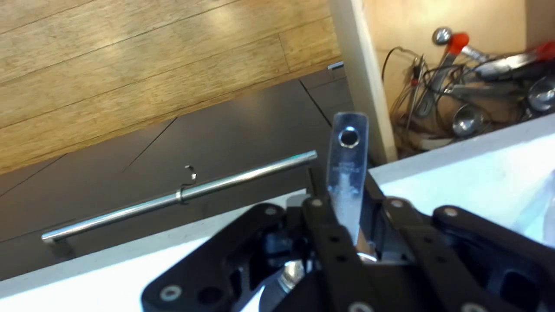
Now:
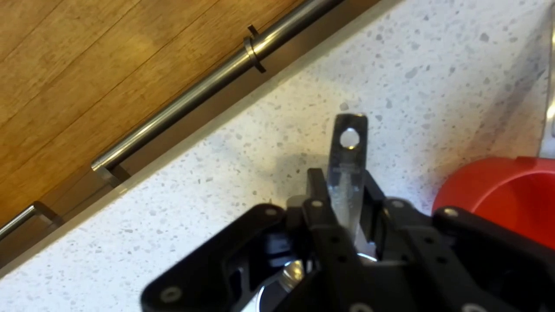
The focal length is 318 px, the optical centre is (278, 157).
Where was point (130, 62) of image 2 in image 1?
[92, 88]
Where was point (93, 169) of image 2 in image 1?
[43, 238]
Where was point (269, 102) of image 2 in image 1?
[174, 251]
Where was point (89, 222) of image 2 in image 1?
[34, 293]
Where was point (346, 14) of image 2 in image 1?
[241, 195]
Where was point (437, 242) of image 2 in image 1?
on the gripper
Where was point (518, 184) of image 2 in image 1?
out of view
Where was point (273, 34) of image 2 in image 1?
[196, 190]
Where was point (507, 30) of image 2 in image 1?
hidden
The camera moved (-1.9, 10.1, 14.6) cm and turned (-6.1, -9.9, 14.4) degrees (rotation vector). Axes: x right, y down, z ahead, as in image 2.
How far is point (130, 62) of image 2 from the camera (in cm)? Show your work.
Same point in image 1: (92, 88)
Lens distortion: small
With the camera's turn undone = (92, 88) rotated by (6.1, 9.9, -14.4) degrees = (142, 99)
Disparity in y = 99 - 62 = 37 px
Pixels from centre = 99 - 157 = -58 px
Depth = (focal length · move down - pixels from centre · move ahead) / disparity = (318 · 10.1 - (-58) · 14.6) / 37 = (3211.8 - (-846.8)) / 37 = 4058.6 / 37 = 109.7 cm
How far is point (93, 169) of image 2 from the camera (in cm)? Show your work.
Same point in image 1: (43, 238)
Lens distortion: small
With the camera's turn undone = (43, 238) rotated by (6.1, 9.9, -14.4) degrees = (143, 240)
Disparity in y = 240 - 169 = 71 px
Pixels from centre = 240 - 157 = 83 px
Depth = (focal length · move down - pixels from centre · move ahead) / disparity = (318 · 10.1 - 83 · 14.6) / 71 = (3211.8 - 1211.8) / 71 = 2000 / 71 = 28.2 cm
